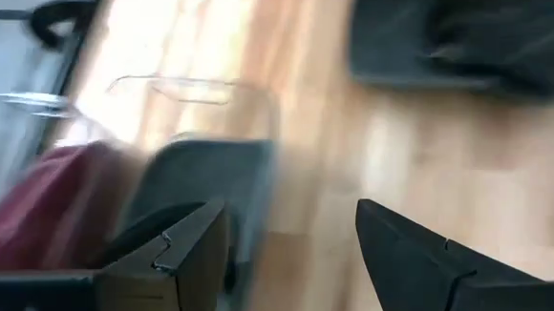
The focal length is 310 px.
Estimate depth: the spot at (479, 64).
Estimated at 29.6 cm.

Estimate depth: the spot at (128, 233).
Estimated at 29.9 cm.

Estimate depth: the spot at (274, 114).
Estimated at 36.1 cm.

